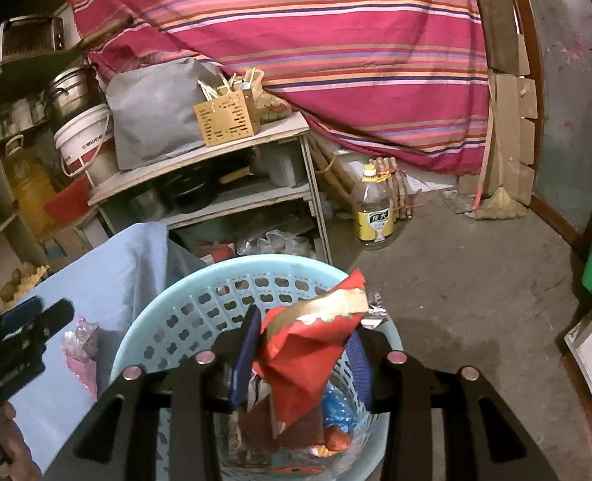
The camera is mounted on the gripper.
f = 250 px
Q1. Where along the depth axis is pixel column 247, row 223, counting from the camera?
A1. 101.1 cm.

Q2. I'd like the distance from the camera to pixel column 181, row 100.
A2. 60.8 cm.

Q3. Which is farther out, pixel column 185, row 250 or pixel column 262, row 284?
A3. Pixel column 185, row 250.

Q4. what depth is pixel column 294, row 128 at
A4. 60.1 cm.

